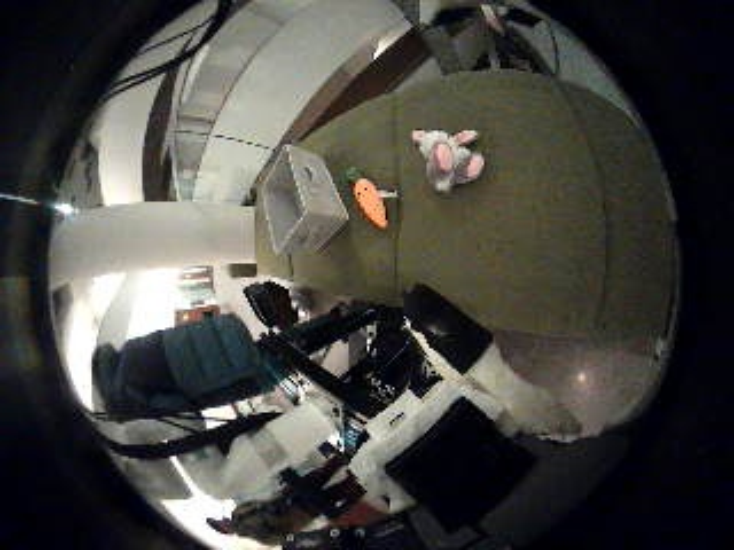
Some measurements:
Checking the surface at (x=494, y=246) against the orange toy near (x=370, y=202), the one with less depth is the surface at (x=494, y=246).
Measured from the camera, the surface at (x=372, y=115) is 47 centimetres away.
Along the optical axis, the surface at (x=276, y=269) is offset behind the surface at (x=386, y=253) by 45 centimetres.
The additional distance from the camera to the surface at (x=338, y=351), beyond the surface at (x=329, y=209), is 86 centimetres.
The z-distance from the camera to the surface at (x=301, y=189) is 44 centimetres.
